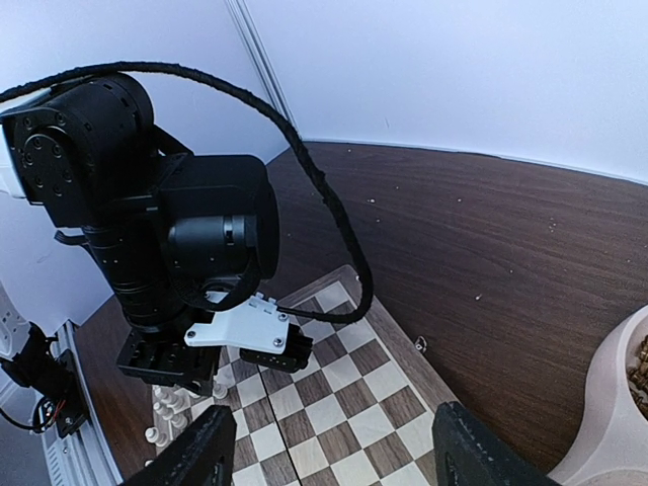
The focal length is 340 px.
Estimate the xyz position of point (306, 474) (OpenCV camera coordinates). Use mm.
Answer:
(-18, 187, 231)

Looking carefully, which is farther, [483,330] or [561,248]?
[561,248]

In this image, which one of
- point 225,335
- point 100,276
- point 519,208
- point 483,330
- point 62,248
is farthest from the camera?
point 100,276

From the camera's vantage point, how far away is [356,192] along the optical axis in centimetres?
56.8

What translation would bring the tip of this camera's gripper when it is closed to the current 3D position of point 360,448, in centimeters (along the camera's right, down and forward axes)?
(2.3, 11.0, 14.6)

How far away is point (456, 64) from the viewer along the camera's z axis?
1.608ft

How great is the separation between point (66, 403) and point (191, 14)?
2.633 feet

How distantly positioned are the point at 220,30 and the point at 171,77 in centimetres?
17.1

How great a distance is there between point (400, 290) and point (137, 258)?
0.284 meters

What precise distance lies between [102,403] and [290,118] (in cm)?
77.4

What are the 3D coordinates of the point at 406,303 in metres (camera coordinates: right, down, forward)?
(0.085, 0.069, 0.367)

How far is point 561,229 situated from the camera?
0.361 meters

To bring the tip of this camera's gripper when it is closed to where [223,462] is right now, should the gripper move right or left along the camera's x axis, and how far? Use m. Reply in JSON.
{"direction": "left", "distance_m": 0.033}

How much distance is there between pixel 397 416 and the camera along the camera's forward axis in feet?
0.821

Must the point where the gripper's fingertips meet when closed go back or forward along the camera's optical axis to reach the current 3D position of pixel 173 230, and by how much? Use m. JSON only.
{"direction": "forward", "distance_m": 0.077}

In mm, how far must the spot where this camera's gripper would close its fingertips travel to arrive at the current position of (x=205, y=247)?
113

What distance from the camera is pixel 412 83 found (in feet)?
1.876

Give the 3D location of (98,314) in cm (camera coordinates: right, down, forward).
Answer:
(-45.2, 14.4, 55.9)

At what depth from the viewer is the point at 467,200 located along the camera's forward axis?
46.1cm

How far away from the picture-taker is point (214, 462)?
0.254ft

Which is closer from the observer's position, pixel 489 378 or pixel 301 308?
pixel 489 378

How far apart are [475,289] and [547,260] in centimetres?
9.5

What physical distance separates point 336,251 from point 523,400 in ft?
1.002

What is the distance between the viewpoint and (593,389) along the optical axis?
0.669ft

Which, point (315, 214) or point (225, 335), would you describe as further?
point (315, 214)

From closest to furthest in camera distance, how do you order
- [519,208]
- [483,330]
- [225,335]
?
[225,335], [483,330], [519,208]

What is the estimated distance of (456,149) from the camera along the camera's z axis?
60.8 cm
